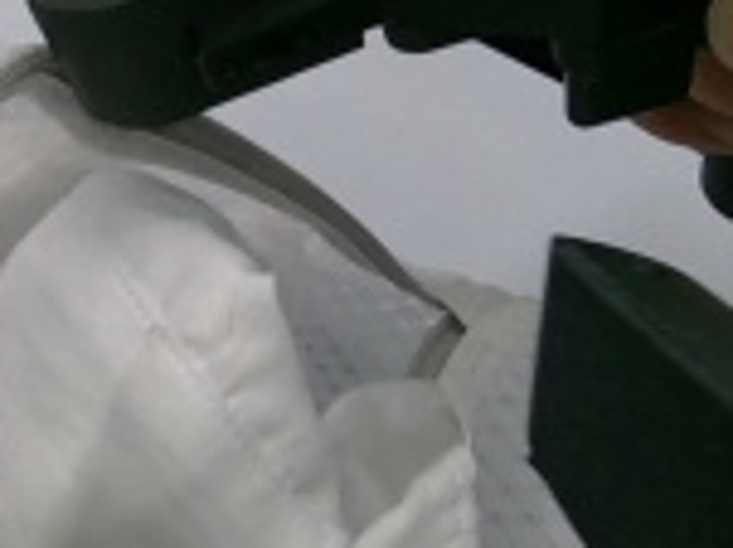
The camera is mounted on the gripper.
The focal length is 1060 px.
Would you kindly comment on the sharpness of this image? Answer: The image is rather blurry, with soft detail throughout.
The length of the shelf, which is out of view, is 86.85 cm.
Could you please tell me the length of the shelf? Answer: The shelf is 86.85 cm long.
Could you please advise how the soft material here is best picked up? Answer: Gently pinch a loose fold.
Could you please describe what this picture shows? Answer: It is a close-up of crumpled white and grey fabric against a pale background, with dark gripper parts at the top and right edges.
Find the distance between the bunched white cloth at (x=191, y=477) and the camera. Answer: About 13.3 cm from the camera.
